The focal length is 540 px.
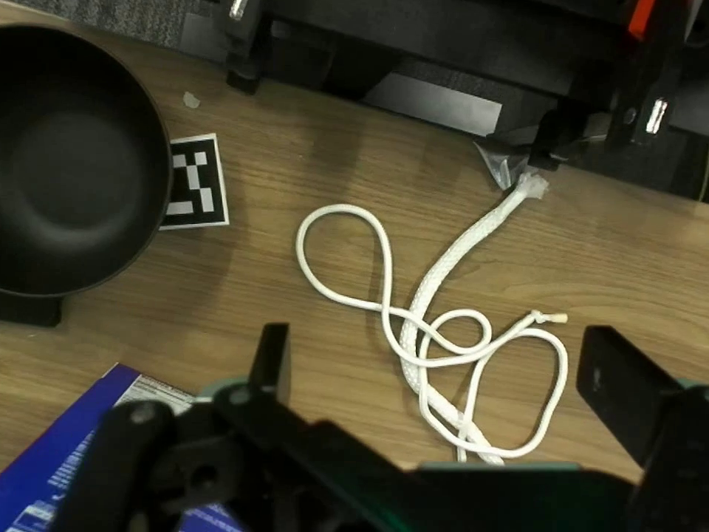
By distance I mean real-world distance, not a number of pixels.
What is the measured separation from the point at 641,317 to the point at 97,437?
0.49 metres

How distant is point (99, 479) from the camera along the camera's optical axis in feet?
0.29

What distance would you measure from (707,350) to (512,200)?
237mm

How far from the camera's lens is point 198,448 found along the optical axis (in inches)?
4.29

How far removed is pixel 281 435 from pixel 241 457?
21 mm

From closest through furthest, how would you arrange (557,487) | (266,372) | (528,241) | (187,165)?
(557,487) → (266,372) → (187,165) → (528,241)

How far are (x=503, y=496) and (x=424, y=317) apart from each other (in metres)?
0.38

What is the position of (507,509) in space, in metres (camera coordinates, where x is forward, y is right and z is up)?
(0.087, 0.024, -0.039)

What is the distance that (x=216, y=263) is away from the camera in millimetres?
438

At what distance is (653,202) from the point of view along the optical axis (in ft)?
1.53

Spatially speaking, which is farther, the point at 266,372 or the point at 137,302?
the point at 137,302

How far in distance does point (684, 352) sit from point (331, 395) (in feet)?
1.05

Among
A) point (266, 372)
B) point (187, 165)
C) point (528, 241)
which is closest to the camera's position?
point (266, 372)

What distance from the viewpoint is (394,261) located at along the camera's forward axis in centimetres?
45.3

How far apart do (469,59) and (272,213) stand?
18.9cm

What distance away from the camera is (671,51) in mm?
297

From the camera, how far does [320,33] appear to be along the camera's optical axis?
12.85 inches

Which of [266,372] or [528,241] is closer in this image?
[266,372]

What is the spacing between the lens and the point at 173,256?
0.43 m

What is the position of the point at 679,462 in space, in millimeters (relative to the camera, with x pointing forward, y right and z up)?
(90, 53, -32)

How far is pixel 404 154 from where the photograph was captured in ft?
1.43

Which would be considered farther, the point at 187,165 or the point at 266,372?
the point at 187,165

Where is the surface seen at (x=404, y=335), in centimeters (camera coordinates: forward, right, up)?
(45.7, 4.2, -5.8)
